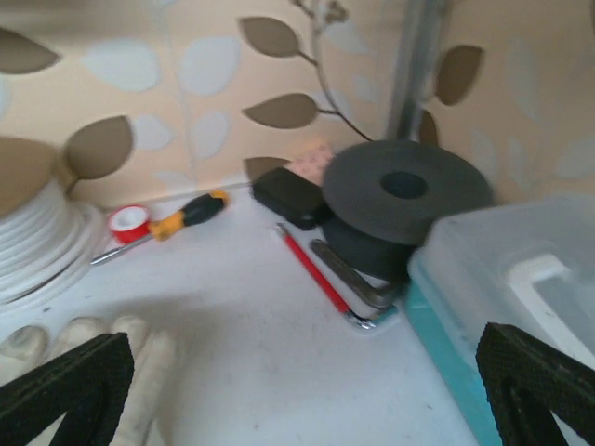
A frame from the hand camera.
Q: Measured only along the gripper's pointing direction, how far away from the fingertips is the black disc in inches?
A: Moving straight along its axis, the tool tip reaches the level of the black disc after 13.6 inches.
Q: Camera distance of the red pen in inches?
A: The red pen has a depth from the camera of 16.3 inches.
Q: how far left-right is the bent metal key relative to the hand
(in inches)
A: The side offset from the fingertips to the bent metal key works out to 2.1 inches right.
Q: Give the along-axis distance from the fingertip plane to the orange-handled screwdriver. (in inches)
A: Along the gripper's pointing direction, the orange-handled screwdriver lies ahead of the fingertips by 13.4 inches.
Q: Identify whether the lidded plastic box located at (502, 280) is left or right of the gripper in the image.
A: For alignment with the lidded plastic box, the direction of travel is right.
Q: Would you say the red tape roll is less than 20 inches from the gripper's fingertips?
A: yes
